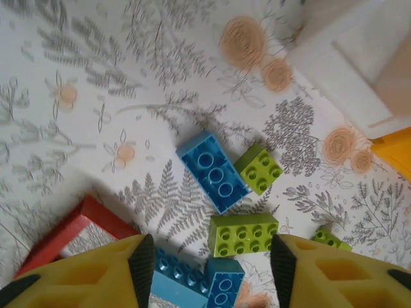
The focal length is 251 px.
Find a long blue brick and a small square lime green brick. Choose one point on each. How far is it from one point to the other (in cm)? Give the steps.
Long blue brick: at (213, 173), depth ~ 20.5 cm
Small square lime green brick: at (258, 168), depth ~ 21.5 cm
Gap in the image plane ~ 4.0 cm
Depth gap = 21.5 - 20.5 = 1.0 cm
Distance = sqrt(gap in the image plane**2 + depth gap**2) = sqrt(4.0**2 + 1.0**2) = 4.1 cm
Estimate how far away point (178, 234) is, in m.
0.231
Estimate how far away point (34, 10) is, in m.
0.158
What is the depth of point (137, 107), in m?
0.192
